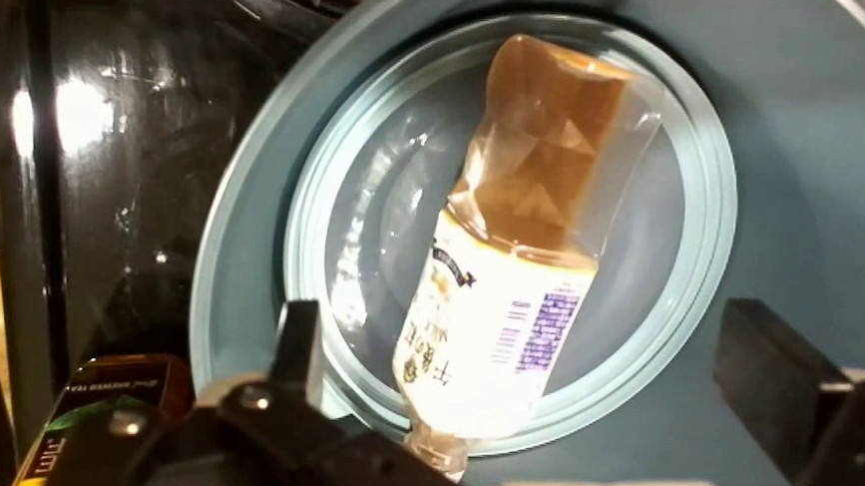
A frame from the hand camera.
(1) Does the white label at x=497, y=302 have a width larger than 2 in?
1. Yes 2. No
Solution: 1
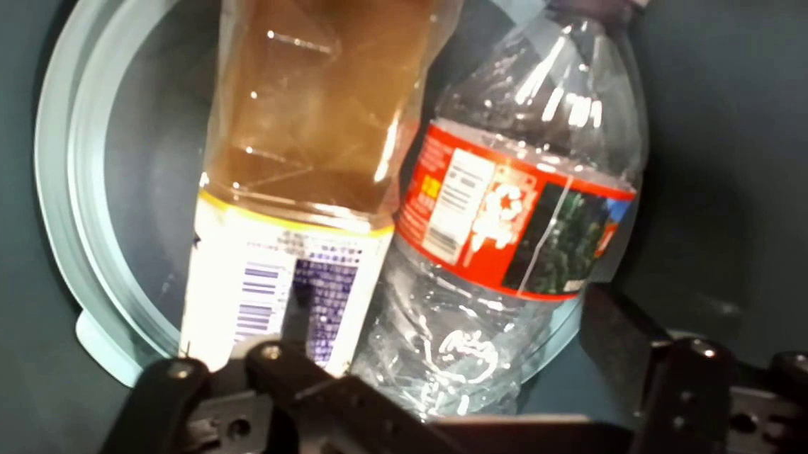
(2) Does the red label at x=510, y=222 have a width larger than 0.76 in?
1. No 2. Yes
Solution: 2
